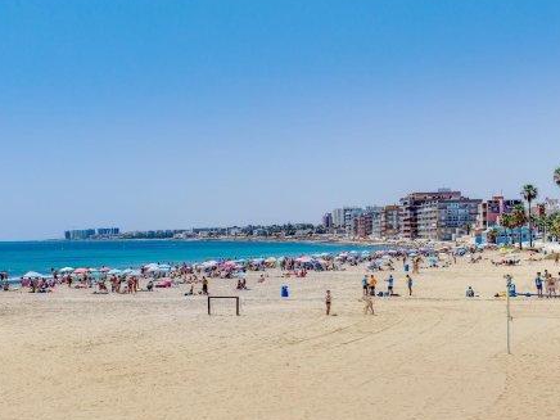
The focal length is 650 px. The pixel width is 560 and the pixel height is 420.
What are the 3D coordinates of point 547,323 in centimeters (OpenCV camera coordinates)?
(965, 408, 2394)

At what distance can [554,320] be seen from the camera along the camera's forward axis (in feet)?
80.6

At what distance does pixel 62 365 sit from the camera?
17778 mm

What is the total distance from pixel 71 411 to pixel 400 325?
14.0m

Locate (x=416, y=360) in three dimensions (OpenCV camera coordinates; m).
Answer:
(3.63, 4.00, 17.51)

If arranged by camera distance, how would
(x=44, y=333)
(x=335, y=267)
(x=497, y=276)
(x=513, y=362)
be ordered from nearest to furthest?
(x=513, y=362), (x=44, y=333), (x=497, y=276), (x=335, y=267)

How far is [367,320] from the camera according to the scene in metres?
25.7

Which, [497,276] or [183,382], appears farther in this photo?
[497,276]

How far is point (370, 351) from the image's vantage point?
18.9 m

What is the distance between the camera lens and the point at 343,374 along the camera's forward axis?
15910mm

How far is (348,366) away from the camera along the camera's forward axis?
16.8 metres

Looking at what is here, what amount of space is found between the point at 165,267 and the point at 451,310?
37.1m

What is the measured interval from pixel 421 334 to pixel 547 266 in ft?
136

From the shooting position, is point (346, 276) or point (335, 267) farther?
point (335, 267)

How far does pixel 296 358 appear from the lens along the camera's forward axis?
18015 millimetres

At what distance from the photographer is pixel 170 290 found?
1776 inches

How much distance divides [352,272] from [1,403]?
5005cm

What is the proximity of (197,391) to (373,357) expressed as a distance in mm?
5595

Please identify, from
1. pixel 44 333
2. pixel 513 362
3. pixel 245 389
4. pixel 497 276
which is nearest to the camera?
pixel 245 389

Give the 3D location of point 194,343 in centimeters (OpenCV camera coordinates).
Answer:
(-276, 431, 2093)

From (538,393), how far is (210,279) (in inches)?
1735

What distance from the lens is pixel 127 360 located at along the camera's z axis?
60.4 ft
